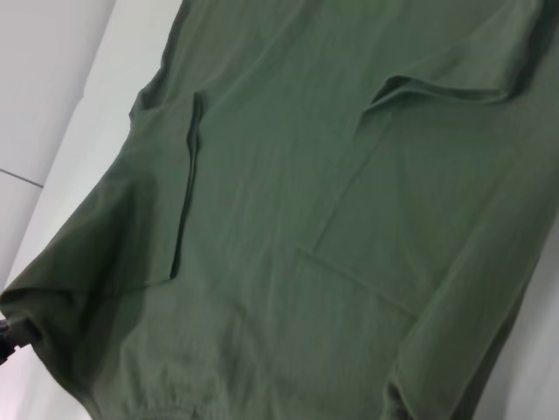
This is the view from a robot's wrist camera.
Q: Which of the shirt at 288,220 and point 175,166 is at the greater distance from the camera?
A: point 175,166
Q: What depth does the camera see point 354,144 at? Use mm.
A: approximately 312 mm
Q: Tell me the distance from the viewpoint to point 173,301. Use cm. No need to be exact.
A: approximately 40 cm
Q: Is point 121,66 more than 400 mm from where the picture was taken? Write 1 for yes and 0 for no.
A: 1
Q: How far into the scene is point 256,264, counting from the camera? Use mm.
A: approximately 340 mm
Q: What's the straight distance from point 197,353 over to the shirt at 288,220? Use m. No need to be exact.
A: approximately 0.11 m
